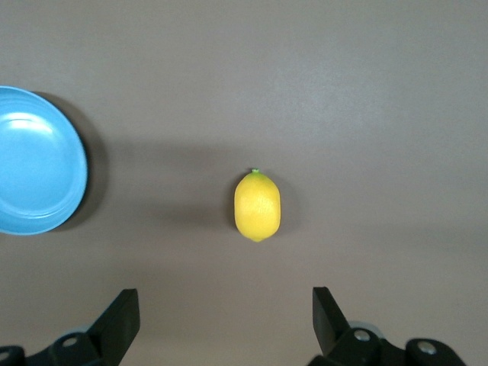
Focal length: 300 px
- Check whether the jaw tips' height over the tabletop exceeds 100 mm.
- yes
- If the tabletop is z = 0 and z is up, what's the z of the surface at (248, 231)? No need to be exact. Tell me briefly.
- It's 51 mm up.
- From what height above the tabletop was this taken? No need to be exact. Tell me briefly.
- The camera is at 397 mm.
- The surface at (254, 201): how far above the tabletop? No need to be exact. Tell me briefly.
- Its height is 55 mm.
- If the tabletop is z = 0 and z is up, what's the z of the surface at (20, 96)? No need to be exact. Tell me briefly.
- It's 17 mm up.
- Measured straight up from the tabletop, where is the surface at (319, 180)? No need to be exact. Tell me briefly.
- It's 0 mm up.
